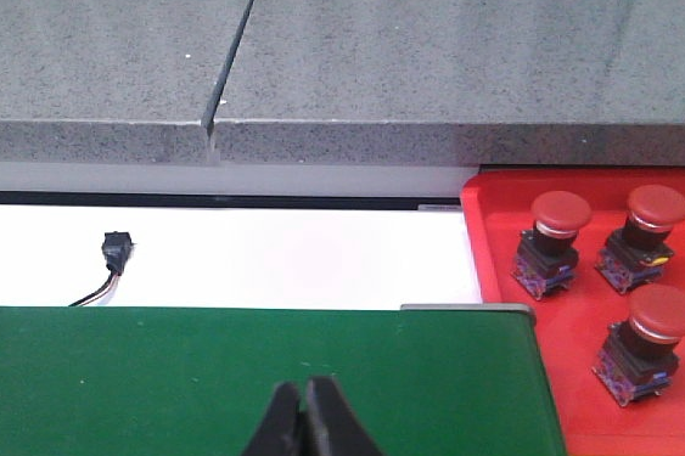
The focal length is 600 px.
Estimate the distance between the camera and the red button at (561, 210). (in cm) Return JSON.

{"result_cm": 40.2}

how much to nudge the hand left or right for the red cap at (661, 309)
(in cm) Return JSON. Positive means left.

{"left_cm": -20.0}

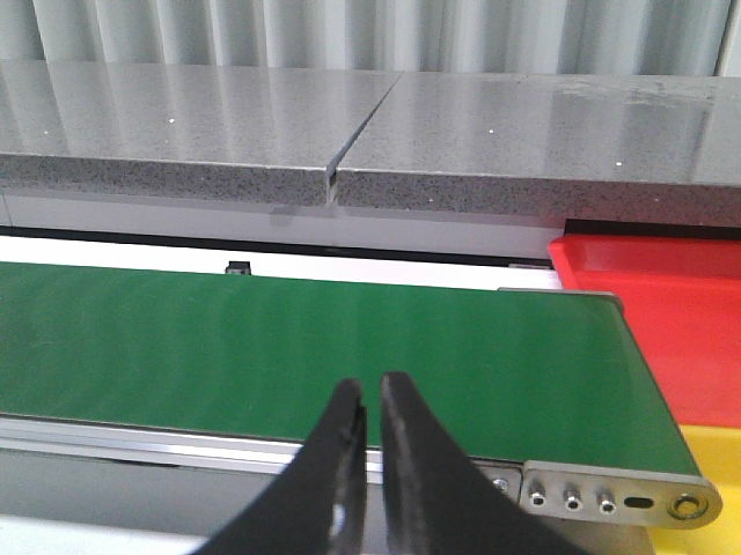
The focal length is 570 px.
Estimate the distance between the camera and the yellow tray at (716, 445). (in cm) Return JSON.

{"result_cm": 32.0}

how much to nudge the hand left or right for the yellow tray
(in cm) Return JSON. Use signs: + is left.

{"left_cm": -19.0}

